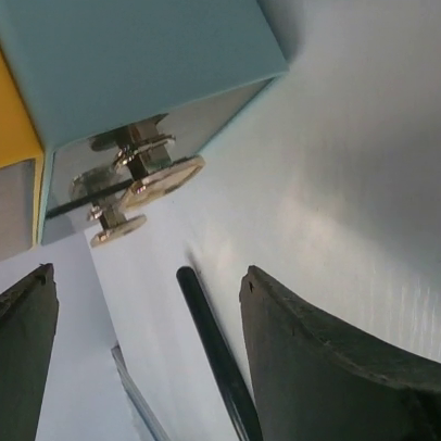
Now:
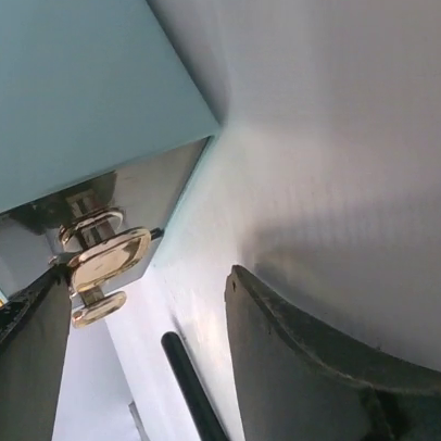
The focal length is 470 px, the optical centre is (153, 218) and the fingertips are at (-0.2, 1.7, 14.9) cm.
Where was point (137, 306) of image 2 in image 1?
[146, 228]
